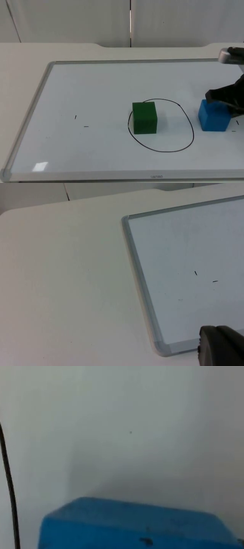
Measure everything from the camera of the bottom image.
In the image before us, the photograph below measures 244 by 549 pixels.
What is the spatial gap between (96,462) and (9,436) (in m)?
0.037

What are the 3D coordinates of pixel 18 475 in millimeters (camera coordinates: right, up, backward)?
(-42, -7, -155)

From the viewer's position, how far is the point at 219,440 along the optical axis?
148mm

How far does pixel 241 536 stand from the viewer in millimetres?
147

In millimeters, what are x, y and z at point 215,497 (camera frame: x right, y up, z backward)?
(35, -15, -148)

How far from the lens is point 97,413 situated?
152 millimetres

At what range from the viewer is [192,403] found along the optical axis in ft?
0.490

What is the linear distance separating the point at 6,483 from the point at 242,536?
0.093 m

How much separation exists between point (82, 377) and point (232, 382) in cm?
5.7

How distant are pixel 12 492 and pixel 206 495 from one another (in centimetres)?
7.6

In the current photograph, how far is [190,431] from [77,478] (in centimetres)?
4.8

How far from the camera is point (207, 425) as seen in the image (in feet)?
0.488

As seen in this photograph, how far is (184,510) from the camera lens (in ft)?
0.472

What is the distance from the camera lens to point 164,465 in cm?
15.0

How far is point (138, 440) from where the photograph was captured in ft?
0.495

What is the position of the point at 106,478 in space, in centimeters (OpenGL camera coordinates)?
(-0.6, -0.8, -15.2)

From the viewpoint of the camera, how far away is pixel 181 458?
0.149 meters
